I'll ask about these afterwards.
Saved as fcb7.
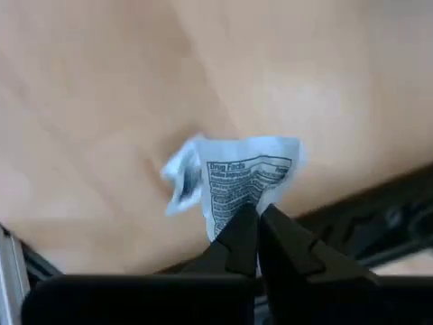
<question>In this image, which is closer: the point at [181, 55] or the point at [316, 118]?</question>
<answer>point at [181, 55]</answer>
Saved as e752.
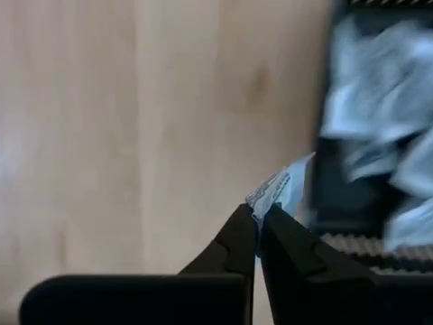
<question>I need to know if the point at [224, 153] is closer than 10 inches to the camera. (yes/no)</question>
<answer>yes</answer>
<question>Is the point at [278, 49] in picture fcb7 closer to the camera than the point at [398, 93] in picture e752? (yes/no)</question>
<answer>no</answer>
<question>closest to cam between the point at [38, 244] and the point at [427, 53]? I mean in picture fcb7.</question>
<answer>point at [427, 53]</answer>
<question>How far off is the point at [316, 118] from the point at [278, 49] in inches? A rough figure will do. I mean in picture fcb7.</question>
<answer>2</answer>
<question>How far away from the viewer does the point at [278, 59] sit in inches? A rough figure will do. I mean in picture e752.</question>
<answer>6</answer>
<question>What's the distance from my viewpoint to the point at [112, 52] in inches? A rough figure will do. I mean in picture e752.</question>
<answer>7</answer>
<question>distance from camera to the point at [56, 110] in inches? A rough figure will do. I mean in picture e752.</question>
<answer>7</answer>
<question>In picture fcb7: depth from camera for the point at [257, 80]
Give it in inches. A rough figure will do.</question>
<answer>7</answer>
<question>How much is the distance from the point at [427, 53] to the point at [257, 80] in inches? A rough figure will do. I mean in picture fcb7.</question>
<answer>4</answer>
